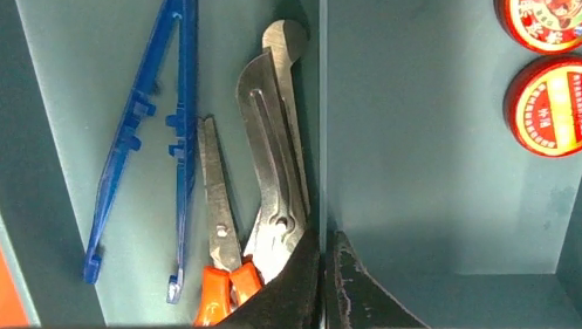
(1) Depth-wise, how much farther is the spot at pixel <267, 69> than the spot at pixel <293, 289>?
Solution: Just about 3.8 centimeters.
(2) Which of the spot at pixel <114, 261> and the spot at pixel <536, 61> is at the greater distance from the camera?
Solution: The spot at pixel <114, 261>, I'd say.
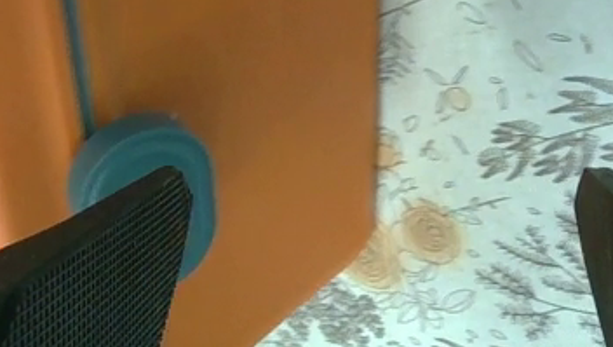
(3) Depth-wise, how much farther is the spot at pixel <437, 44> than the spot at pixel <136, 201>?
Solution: Just about 13.9 centimeters.
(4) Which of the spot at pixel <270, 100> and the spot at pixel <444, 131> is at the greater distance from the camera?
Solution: The spot at pixel <444, 131>, I'd say.
